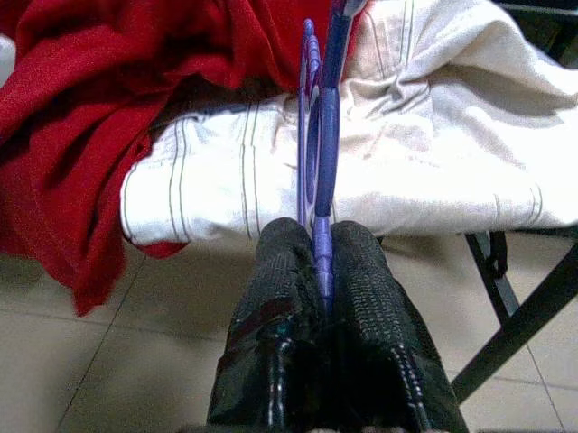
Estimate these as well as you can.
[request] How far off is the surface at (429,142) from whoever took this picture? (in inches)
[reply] 11.9 inches
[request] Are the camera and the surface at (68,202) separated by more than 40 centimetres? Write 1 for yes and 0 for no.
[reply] 0
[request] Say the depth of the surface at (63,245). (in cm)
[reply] 25.0 centimetres
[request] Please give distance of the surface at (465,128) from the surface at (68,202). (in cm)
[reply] 31.3 centimetres
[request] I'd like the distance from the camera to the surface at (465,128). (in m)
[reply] 0.310 metres
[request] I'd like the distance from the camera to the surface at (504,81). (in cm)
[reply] 33.9 centimetres
